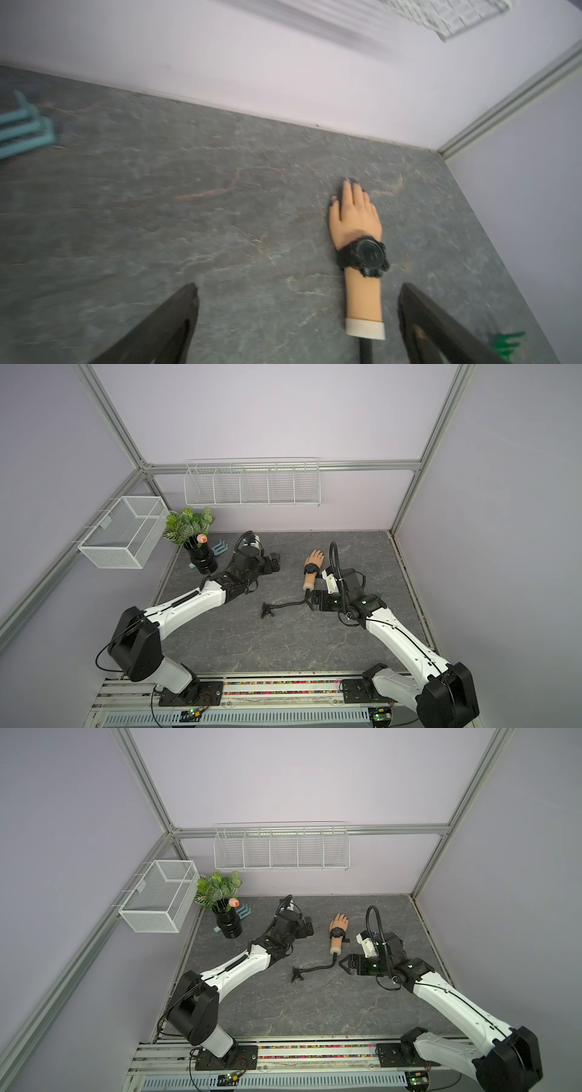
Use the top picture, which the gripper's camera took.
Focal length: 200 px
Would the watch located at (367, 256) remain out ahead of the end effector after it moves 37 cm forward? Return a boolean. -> false
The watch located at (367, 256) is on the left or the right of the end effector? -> right
